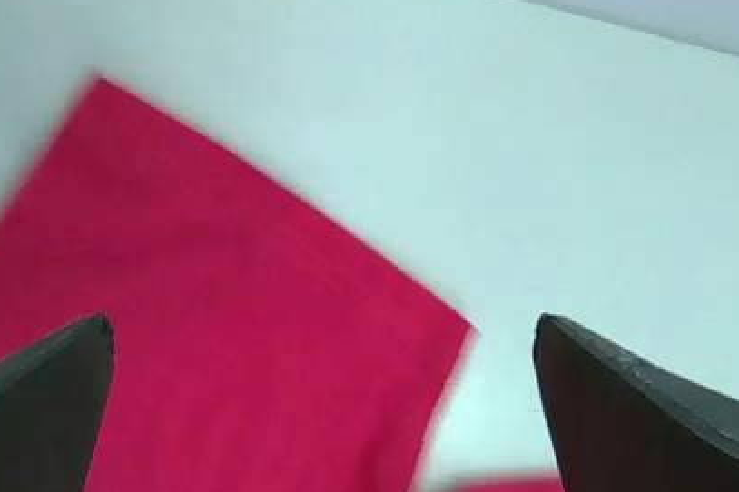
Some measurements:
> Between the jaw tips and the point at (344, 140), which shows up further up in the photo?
The point at (344, 140)
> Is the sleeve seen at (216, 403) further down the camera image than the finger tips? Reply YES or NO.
YES
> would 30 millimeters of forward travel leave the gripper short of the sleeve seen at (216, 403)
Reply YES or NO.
YES
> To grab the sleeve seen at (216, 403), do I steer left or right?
Left
